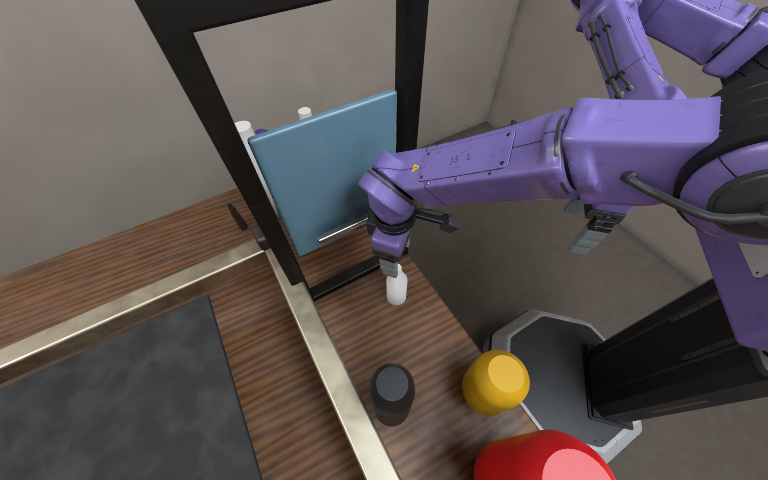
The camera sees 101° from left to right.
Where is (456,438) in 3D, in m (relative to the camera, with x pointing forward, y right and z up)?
(0.569, 0.129, -0.353)

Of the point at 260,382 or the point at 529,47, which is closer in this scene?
the point at 260,382

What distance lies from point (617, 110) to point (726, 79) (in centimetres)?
50.0

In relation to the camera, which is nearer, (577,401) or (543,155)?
(543,155)

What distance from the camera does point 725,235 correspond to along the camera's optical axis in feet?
0.72

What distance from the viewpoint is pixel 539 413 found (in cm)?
102.9

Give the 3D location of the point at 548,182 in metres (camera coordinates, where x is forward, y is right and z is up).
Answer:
(0.269, 0.138, 0.048)

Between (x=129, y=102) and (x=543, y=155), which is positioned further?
(x=129, y=102)

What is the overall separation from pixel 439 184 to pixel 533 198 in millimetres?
93

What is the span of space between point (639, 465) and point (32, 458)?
1.66m

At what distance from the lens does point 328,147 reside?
1.463ft

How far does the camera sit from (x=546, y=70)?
1765 mm

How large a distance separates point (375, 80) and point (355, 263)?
121.2 centimetres

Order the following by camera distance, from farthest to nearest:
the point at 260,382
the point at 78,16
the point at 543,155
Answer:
the point at 78,16
the point at 260,382
the point at 543,155

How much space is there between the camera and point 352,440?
48.1 centimetres

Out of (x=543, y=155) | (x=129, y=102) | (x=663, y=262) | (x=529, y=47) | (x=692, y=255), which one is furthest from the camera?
(x=529, y=47)

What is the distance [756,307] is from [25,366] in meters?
1.13

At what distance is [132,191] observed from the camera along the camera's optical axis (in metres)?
1.40

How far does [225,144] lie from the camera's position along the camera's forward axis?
0.36 metres

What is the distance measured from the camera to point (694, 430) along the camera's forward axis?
3.964ft

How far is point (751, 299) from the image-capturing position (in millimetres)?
406

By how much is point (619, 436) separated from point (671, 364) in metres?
0.40

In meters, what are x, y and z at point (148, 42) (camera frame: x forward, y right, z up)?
(1.078, -0.793, 0.665)
